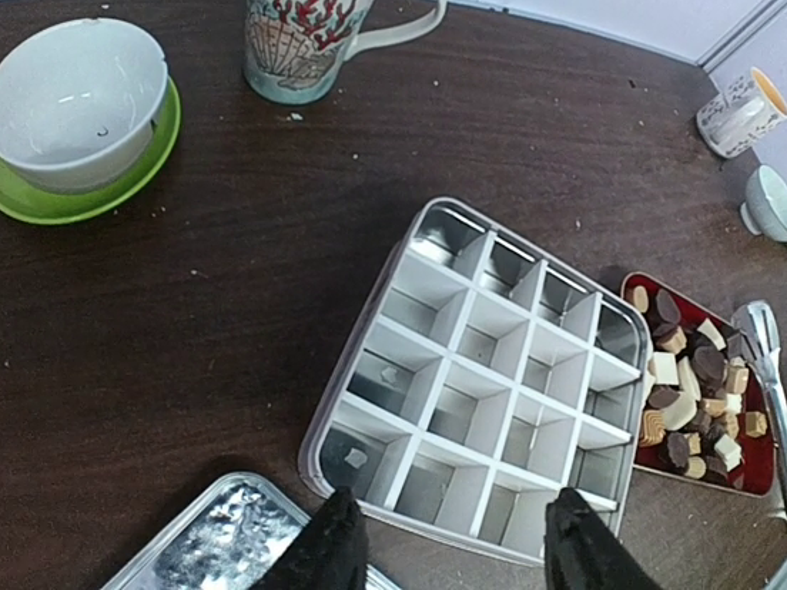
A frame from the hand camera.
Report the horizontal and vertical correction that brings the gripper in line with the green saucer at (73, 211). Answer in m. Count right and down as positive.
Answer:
-0.228, -0.022
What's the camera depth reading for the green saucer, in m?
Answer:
0.224
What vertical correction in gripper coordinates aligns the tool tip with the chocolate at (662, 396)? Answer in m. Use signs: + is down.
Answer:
0.156
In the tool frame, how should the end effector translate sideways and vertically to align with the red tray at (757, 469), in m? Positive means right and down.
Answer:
0.298, 0.254
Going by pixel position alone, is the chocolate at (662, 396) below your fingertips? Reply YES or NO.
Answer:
NO
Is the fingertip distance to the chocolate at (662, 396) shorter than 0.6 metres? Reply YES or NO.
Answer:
YES
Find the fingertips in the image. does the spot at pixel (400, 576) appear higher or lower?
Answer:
lower
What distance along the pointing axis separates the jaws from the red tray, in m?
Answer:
0.198
